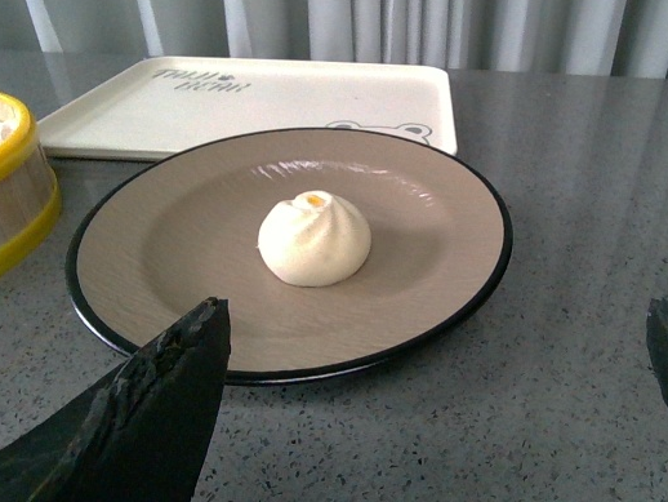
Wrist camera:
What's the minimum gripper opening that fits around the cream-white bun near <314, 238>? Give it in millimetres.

58mm, roughly.

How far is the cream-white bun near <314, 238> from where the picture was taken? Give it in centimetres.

25.4cm or so.

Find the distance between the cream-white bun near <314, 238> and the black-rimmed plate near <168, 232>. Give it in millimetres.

Close to 93mm.

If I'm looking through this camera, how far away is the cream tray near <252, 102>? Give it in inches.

22.0in from the camera.

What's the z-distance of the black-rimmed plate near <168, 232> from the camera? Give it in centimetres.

Approximately 28.7cm.

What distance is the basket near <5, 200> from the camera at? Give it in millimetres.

It's about 302mm away.

